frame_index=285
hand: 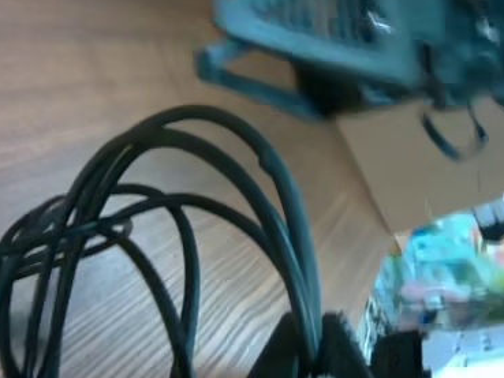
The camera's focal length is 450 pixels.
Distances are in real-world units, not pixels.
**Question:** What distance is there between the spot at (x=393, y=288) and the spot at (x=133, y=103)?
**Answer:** 2.387 m

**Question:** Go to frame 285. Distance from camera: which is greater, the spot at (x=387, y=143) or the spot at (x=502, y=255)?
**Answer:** The spot at (x=502, y=255)

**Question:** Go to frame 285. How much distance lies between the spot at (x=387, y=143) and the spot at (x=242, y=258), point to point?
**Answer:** 0.519 m

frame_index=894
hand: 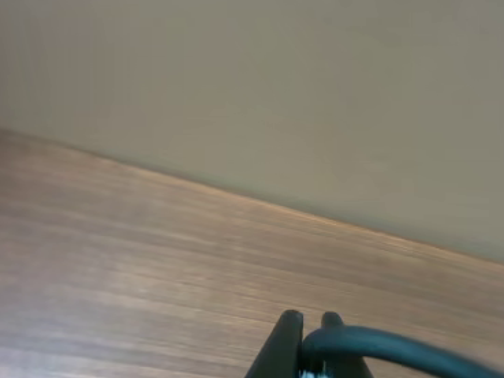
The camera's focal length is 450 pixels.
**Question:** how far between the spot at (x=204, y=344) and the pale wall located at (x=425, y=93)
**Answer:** 0.362 m

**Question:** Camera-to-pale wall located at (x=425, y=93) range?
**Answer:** 0.471 m

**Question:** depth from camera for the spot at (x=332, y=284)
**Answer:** 0.551 m

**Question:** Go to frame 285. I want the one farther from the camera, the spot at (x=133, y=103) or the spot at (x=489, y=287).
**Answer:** The spot at (x=489, y=287)

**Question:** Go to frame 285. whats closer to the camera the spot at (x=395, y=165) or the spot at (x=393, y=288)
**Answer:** The spot at (x=395, y=165)

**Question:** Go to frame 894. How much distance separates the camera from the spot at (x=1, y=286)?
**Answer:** 0.496 m

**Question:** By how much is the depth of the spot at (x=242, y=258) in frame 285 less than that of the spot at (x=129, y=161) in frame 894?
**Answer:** 0.112 m

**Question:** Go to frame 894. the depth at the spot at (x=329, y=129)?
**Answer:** 0.534 m

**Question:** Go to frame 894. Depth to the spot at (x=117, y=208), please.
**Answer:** 0.589 m

